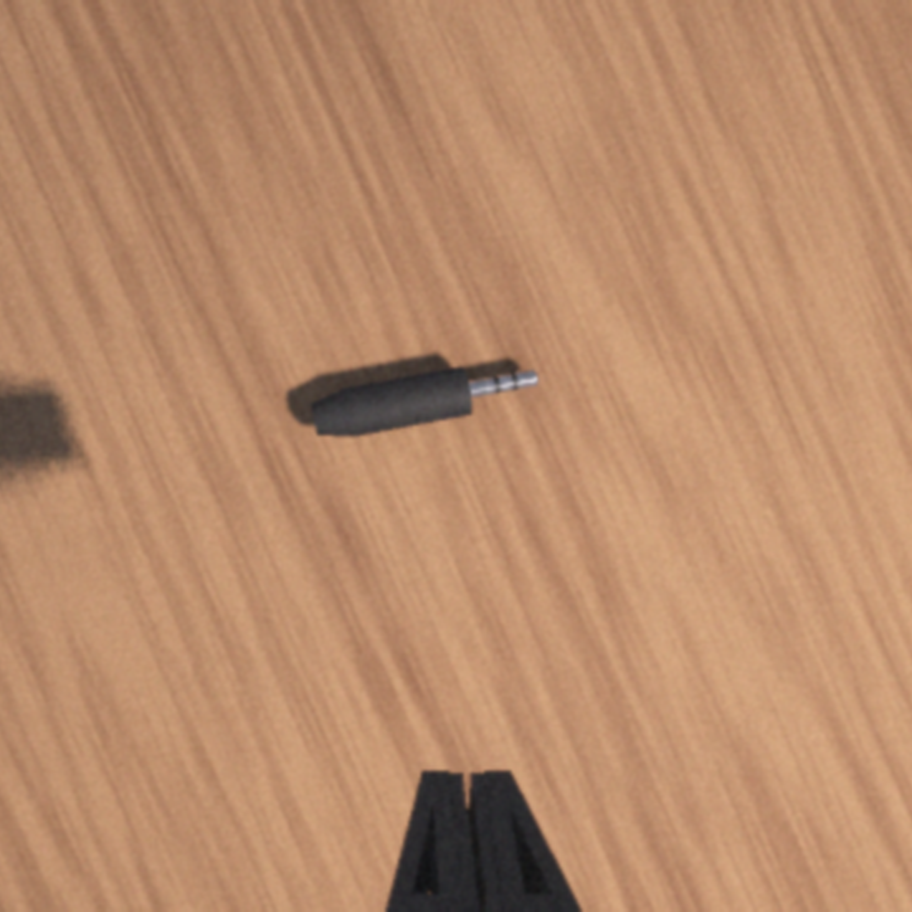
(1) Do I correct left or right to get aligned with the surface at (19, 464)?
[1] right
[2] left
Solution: 2
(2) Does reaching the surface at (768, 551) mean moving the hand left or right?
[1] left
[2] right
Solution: 2
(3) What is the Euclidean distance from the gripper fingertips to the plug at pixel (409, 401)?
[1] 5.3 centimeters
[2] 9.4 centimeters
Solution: 2
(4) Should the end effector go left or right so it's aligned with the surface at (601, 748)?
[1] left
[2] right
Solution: 2
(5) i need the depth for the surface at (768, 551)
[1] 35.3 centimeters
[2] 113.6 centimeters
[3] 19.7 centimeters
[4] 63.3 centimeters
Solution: 3
